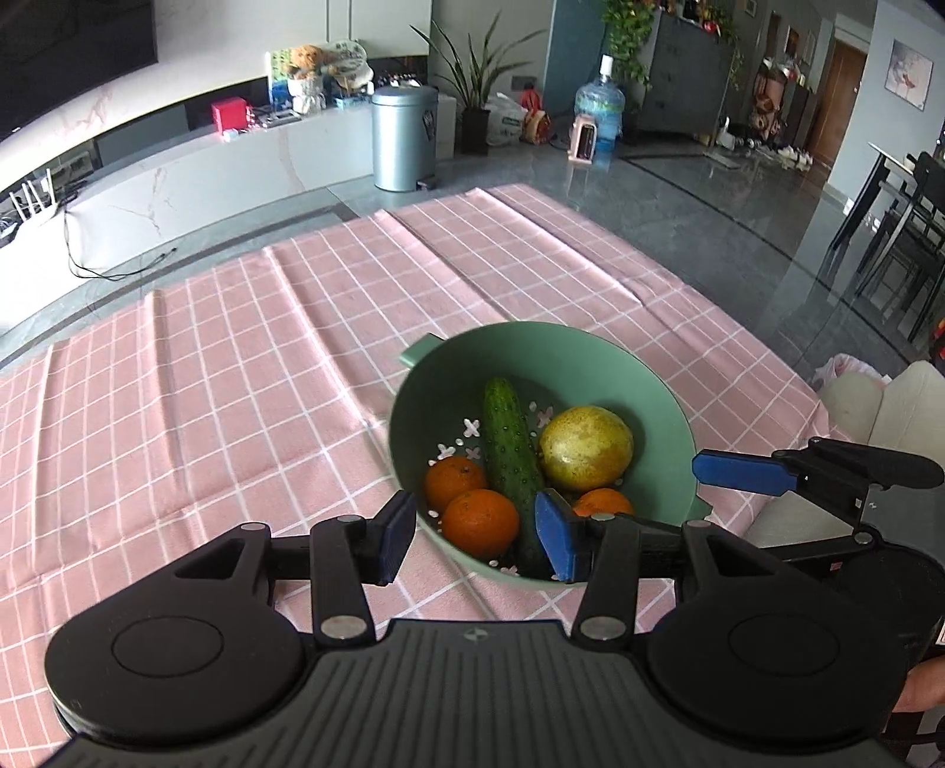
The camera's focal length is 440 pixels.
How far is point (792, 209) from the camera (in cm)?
222.9
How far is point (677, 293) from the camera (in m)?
0.521
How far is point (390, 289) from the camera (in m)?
0.477
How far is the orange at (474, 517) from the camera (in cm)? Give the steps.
Real span ≈ 4.3 cm
Endpoints: (450, 502), (512, 542)
Span in pixels = √((512 - 450)² + (542 - 502)²) = 74 px
Depth = focal length × real span / span in pixels = 440 × 4.3 / 74 = 25.6 cm
